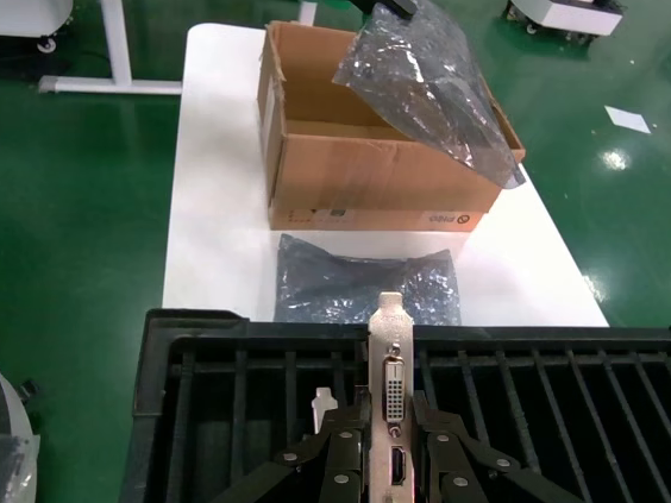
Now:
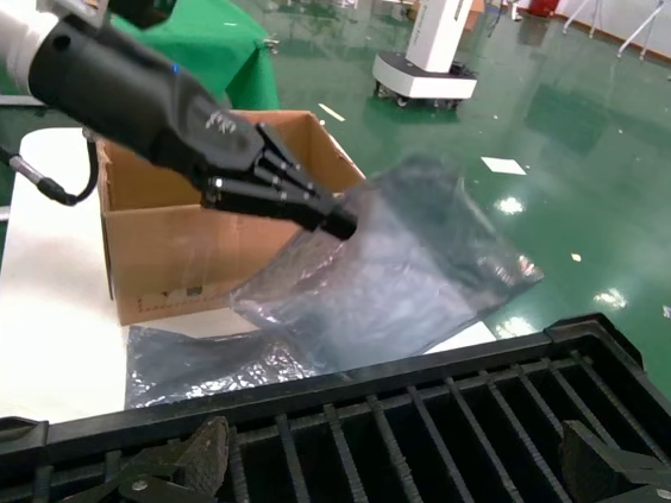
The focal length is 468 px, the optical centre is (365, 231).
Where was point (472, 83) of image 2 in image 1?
[616, 19]
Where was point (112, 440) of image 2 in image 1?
[291, 343]
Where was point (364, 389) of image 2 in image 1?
[495, 345]
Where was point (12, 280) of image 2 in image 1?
[184, 170]
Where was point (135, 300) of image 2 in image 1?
[288, 211]
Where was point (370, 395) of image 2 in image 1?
[499, 351]
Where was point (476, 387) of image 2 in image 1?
[593, 364]
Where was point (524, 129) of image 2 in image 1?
[659, 79]
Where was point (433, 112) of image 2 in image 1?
[563, 45]
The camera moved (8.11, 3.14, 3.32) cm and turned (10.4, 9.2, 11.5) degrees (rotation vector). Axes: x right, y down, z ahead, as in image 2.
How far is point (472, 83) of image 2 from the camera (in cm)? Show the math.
Match in image 1: (616, 19)
Lens distortion: small
Without the rotation = (616, 19) rotated by (-10.4, -9.2, -11.5) degrees = (481, 91)
Parallax in x = 481 − 472 = 9 px, too small to triangulate
Depth ≈ 342.7 cm
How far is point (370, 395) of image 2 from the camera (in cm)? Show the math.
Match in image 1: (499, 351)
Lens distortion: small
Without the rotation = (499, 351) rotated by (-10.4, -9.2, -11.5) degrees = (456, 417)
Parallax in x = 456 − 370 = 86 px
Pixels from centre = 456 − 365 = 91 px
Depth = (focal length × move right − pixels from centre × move ahead) ÷ parallax = (468 × 8.11 − 91 × 3.32) ÷ 86 = (3795.48 − 302.12) ÷ 86 = 3493.36 ÷ 86 = 40.6 cm
